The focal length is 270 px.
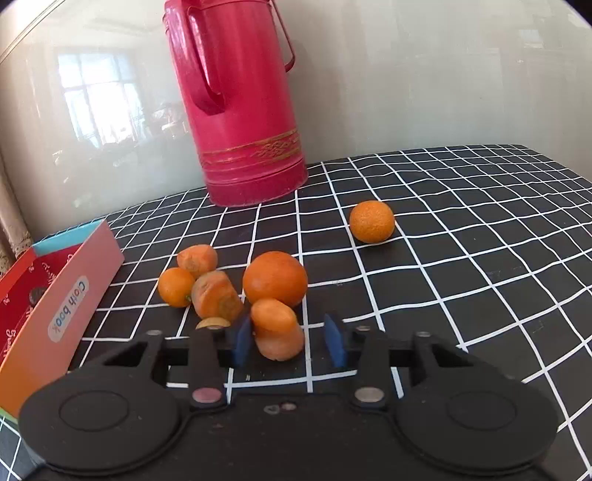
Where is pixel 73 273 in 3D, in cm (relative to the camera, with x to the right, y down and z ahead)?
(-19.4, 2.0, 19.0)

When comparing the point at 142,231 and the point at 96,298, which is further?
the point at 142,231

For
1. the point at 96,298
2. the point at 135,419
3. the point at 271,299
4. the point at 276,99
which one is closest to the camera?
the point at 135,419

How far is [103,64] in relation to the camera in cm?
33.0

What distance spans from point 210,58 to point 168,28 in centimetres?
9.4

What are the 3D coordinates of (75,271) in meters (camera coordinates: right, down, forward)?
(-0.195, 0.018, 0.195)

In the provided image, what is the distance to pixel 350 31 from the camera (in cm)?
33.1

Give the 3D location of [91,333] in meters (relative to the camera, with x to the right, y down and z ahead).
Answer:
(-0.176, 0.073, 0.191)

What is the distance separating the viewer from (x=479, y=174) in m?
0.30

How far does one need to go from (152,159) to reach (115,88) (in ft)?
0.54

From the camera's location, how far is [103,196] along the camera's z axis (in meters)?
0.47

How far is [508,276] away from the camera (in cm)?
15.7

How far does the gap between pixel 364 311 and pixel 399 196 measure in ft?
0.57

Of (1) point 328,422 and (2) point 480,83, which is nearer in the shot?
(1) point 328,422

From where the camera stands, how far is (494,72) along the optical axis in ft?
1.11

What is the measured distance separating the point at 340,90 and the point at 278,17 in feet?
0.54

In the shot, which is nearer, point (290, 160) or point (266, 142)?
point (266, 142)

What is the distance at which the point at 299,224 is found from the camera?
0.901ft

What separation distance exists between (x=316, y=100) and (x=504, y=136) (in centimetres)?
40.6

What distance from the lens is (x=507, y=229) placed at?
0.20 m

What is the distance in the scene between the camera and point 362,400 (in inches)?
2.11

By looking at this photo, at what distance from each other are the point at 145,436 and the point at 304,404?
35mm

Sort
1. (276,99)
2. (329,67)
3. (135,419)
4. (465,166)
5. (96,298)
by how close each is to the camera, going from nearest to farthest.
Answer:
1. (135,419)
2. (96,298)
3. (276,99)
4. (465,166)
5. (329,67)
